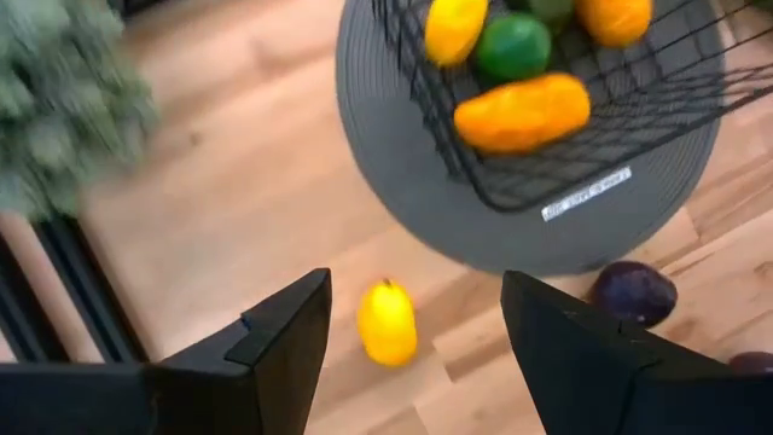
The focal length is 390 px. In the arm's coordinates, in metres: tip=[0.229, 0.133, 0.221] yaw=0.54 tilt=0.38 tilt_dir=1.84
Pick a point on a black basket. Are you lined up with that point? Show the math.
Black basket: pixel (661, 83)
Spot straight below the gripper: (374, 248)
Gap right in the picture ≈ 0.275 m
Gap up in the picture ≈ 0.153 m
Picture right, in the arm's axes = (cos(yaw), sin(yaw)) = (cos(0.54), sin(0.54)) = (0.858, 0.514)
Picture up, in the arm's axes = (-sin(yaw), cos(yaw)) = (-0.514, 0.858)
Move = gap right · picture right + gap up · picture up = 0.275 · (0.858, 0.514) + 0.153 · (-0.514, 0.858) = (0.157, 0.273) m
Goal = tip + move = (0.229, 0.133) + (0.157, 0.273) = (0.386, 0.406) m
Length of the move = √(0.157² + 0.273²) = 0.315 m
Lined up (within 0.02 m)? 0.315 ≥ 0.02, so no
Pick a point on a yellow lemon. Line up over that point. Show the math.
Yellow lemon: pixel (384, 314)
Spot straight below the gripper: (374, 248)
Gap right in the picture ≈ 0.006 m
Gap up in the picture ≈ -0.050 m
Picture right, in the arm's axes = (cos(yaw), sin(yaw)) = (cos(0.54), sin(0.54)) = (0.858, 0.514)
Picture up, in the arm's axes = (-sin(yaw), cos(yaw)) = (-0.514, 0.858)
Move = gap right · picture right + gap up · picture up = 0.006 · (0.858, 0.514) + (-0.050) · (-0.514, 0.858) = (0.031, -0.040) m
Goal = tip + move = (0.229, 0.133) + (0.031, -0.040) = (0.260, 0.093) m
Length of the move = √(0.031² + (-0.040)²) = 0.051 m
Lined up already (within 0.02 m)? 0.051 ≥ 0.02, so no
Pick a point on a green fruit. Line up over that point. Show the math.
Green fruit: pixel (513, 47)
Spot straight below the gripper: (374, 248)
Gap right in the picture ≈ 0.109 m
Gap up in the picture ≈ 0.161 m
Picture right, in the arm's axes = (cos(yaw), sin(yaw)) = (cos(0.54), sin(0.54)) = (0.858, 0.514)
Picture up, in the arm's axes = (-sin(yaw), cos(yaw)) = (-0.514, 0.858)
Move = gap right · picture right + gap up · picture up = 0.109 · (0.858, 0.514) + 0.161 · (-0.514, 0.858) = (0.011, 0.194) m
Goal = tip + move = (0.229, 0.133) + (0.011, 0.194) = (0.240, 0.327) m
Length of the move = √(0.011² + 0.194²) = 0.194 m
Lined up already (within 0.02 m)? 0.194 ≥ 0.02, so no
